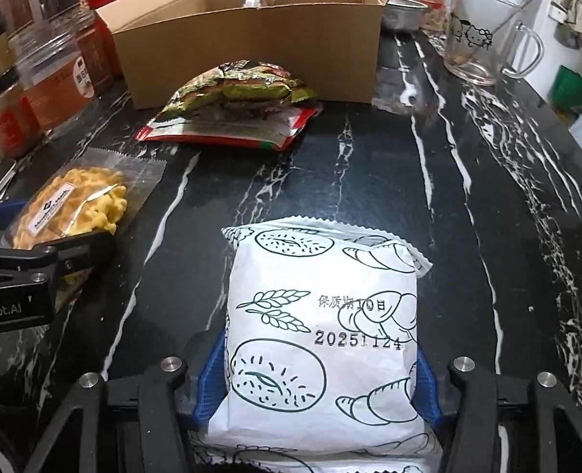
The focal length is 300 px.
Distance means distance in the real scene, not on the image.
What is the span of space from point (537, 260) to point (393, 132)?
5.36 inches

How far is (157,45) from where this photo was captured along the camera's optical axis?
0.644 ft

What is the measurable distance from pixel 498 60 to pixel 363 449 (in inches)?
14.19

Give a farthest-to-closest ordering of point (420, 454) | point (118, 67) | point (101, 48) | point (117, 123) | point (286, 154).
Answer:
point (118, 67)
point (101, 48)
point (117, 123)
point (286, 154)
point (420, 454)

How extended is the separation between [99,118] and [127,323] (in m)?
0.256

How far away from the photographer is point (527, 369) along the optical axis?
0.319 ft

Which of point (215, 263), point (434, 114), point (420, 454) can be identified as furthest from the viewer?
point (434, 114)

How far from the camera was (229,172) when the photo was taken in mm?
187

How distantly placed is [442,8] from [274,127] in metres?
0.462

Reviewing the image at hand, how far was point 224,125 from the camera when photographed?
0.652ft

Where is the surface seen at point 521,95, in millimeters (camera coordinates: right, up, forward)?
(279, 172, 254)

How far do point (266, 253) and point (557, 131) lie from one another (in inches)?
13.22

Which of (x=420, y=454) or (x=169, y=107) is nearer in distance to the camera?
(x=420, y=454)

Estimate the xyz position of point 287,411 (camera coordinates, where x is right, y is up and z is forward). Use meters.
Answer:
(-0.002, -0.046, 0.070)

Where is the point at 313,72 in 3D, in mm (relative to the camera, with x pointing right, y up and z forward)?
(15, 129, 210)

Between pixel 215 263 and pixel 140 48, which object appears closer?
pixel 215 263

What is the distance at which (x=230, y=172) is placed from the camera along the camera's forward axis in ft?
0.610

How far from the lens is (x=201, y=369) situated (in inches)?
3.10

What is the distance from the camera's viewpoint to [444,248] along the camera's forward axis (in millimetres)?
142

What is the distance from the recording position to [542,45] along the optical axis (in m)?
0.178

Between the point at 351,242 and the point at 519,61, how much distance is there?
222.8 centimetres

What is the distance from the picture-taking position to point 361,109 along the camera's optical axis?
22.3 cm
